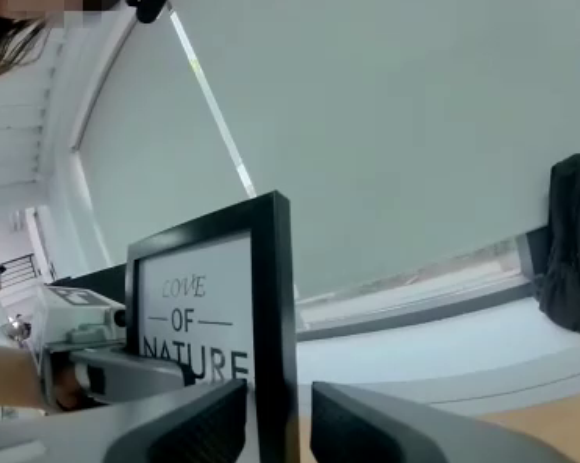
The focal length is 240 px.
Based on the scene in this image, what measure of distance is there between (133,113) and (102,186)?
0.78 metres

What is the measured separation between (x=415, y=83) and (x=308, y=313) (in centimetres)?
89.6

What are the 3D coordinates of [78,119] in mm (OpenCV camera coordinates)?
(-1843, -1072, 1603)

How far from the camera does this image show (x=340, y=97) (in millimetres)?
707

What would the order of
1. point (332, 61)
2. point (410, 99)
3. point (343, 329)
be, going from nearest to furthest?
point (410, 99) → point (332, 61) → point (343, 329)

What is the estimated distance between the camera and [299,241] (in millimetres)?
860

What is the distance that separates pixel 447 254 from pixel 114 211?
2.05m

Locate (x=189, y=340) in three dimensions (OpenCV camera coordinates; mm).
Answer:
(-60, 64, 124)

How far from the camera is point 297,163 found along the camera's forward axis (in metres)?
0.81

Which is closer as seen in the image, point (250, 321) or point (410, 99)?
point (250, 321)

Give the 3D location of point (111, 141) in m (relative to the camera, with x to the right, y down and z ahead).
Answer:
(-1.268, -0.692, 1.434)

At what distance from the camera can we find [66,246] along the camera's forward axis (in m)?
1.73

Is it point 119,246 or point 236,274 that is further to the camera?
point 119,246

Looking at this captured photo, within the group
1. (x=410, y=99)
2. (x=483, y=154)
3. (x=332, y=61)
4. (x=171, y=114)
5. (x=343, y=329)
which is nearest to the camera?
(x=483, y=154)

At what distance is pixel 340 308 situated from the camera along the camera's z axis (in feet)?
3.16

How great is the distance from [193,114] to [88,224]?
173.4cm

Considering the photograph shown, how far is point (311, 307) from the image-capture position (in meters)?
0.95

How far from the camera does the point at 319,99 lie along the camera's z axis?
2.415 ft

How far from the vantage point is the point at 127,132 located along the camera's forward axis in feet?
4.28

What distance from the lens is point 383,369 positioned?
60.5 centimetres

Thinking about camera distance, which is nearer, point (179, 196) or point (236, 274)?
point (236, 274)

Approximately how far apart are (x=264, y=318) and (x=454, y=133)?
738 millimetres

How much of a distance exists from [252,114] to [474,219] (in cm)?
81.7
